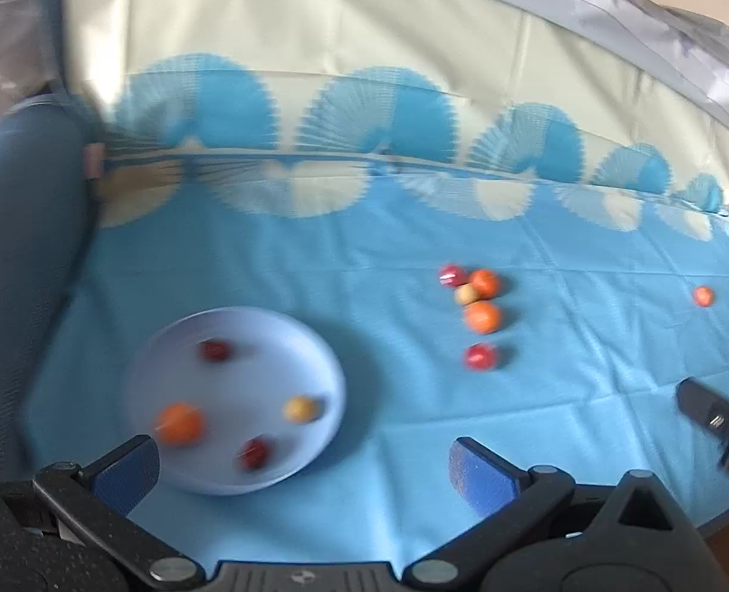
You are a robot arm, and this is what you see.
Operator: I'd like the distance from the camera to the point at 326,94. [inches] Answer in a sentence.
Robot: The z-distance from the camera to the point at 326,94 is 25.2 inches.
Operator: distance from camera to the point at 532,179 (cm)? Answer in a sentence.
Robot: Along the camera's viewing axis, the point at 532,179 is 79.8 centimetres out.
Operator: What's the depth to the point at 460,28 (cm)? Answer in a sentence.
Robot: From the lens, the point at 460,28 is about 62.3 centimetres away.
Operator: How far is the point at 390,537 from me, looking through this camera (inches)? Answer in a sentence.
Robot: From the viewpoint of this photo, the point at 390,537 is 12.9 inches away.
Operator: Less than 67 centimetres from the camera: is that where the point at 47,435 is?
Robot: Yes.
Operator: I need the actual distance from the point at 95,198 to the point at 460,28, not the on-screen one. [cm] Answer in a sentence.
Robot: A string stretched from the point at 95,198 to the point at 460,28 would measure 63.7 centimetres.
